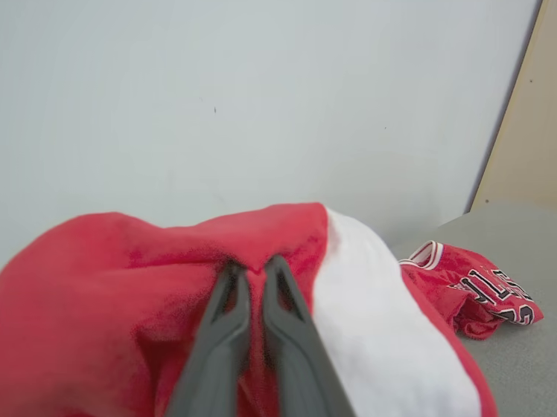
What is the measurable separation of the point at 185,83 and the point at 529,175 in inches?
48.12

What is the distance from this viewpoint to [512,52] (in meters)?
1.388

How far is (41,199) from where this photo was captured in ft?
1.558

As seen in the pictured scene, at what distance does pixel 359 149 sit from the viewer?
0.976 meters

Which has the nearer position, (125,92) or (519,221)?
(125,92)

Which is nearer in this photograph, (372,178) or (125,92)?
(125,92)

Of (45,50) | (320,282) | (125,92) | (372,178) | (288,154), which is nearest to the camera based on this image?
(320,282)

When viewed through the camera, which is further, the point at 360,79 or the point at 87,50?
the point at 360,79

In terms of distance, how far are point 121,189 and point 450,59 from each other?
1.028 m

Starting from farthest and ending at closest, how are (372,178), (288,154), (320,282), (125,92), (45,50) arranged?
(372,178)
(288,154)
(125,92)
(45,50)
(320,282)

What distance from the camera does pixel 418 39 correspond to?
3.221 ft

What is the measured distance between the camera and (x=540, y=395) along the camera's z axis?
44.2 cm

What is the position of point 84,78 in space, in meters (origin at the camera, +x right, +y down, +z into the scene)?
(-0.259, -0.175, 0.475)

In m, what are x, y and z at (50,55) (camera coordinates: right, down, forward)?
(-0.284, -0.193, 0.438)

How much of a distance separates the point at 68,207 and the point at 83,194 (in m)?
0.029

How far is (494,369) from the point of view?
47.7 centimetres

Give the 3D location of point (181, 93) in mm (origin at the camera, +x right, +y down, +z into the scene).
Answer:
(-155, -184, 581)

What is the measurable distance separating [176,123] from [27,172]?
233 millimetres

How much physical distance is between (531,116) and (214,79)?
1130 millimetres

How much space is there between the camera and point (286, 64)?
2.339ft

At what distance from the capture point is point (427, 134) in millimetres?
1199

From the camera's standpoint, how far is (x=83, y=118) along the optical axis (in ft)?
1.594

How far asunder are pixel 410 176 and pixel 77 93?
1.020 m
